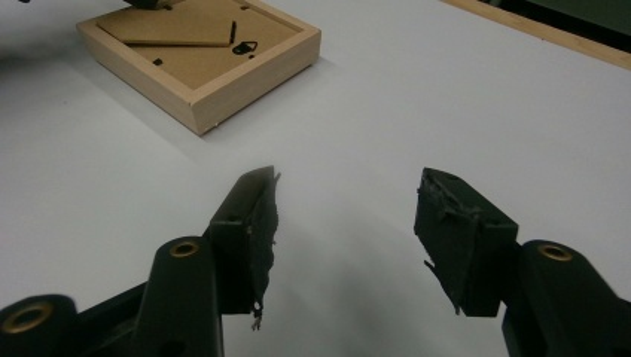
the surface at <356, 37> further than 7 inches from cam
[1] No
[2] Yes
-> 2
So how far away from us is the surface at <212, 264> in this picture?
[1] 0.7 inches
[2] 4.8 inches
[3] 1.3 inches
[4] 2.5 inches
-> 4
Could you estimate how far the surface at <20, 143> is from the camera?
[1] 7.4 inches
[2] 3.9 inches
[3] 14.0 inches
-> 1
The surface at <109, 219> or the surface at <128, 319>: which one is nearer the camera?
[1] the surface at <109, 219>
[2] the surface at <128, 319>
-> 2
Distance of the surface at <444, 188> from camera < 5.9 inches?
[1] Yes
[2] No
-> 1
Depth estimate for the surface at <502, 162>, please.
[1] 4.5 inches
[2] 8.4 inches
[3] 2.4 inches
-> 2
